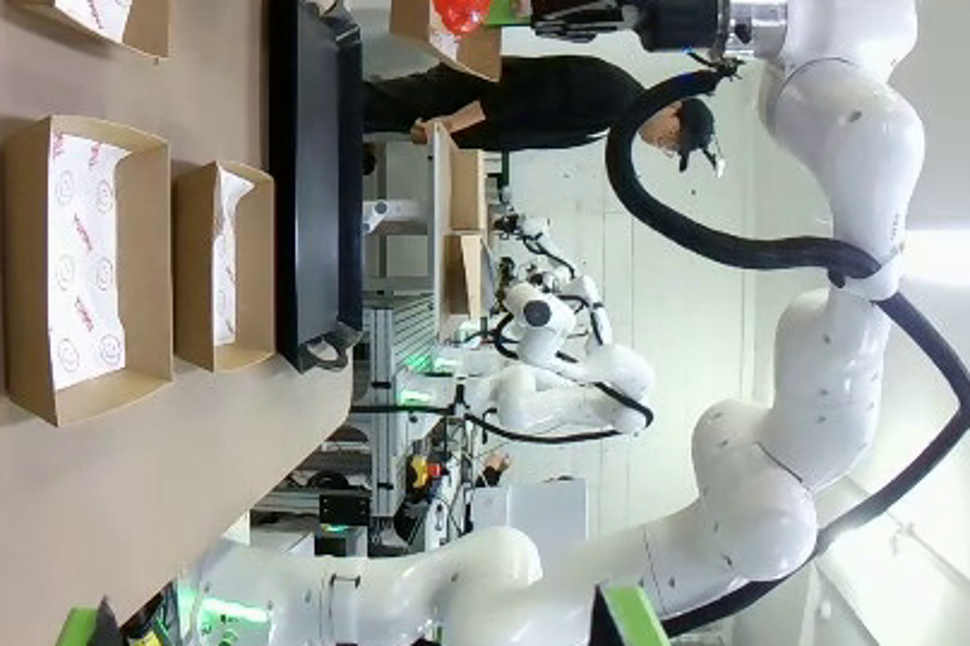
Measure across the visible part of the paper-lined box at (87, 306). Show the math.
Actual size: about 15.8 cm
Opposite edges: (84, 118), (90, 415)
Apparent size = sqrt((90 - 84)^2 + (415 - 118)^2) = 297 px
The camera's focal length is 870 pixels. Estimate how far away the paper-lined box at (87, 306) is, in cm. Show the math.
Distance = focal length * actual size / apparent size = 870 * 15.8 / 297 = 46.3 cm
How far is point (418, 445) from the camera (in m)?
2.837
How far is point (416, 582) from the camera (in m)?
1.002
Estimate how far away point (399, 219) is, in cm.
291.6
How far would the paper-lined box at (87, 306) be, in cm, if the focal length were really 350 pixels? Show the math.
Distance = focal length * actual size / apparent size = 350 * 15.8 / 297 = 18.6 cm
